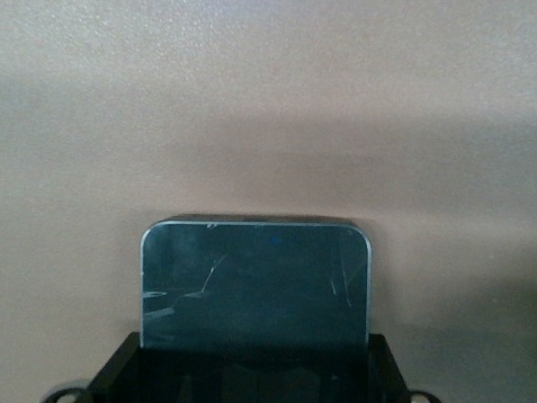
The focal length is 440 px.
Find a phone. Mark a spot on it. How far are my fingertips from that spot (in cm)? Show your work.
Where the fingertips would meet: pixel (260, 351), depth ≈ 16.4 cm
Phone: pixel (254, 314), depth ≈ 14.1 cm
Ahead = object depth - fingertip depth = 14.1 - 16.4 = -2.3 cm
Right of the fingertips ≈ 0.0 cm
Down from the fingertips ≈ -2.0 cm
Total distance = √(ahead² + right² + down²) = √((-2.3)² + 0.0² + (-2.0)²) = 3.0 cm
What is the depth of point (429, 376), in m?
0.162
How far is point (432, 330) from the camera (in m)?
0.157
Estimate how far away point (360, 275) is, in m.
0.141
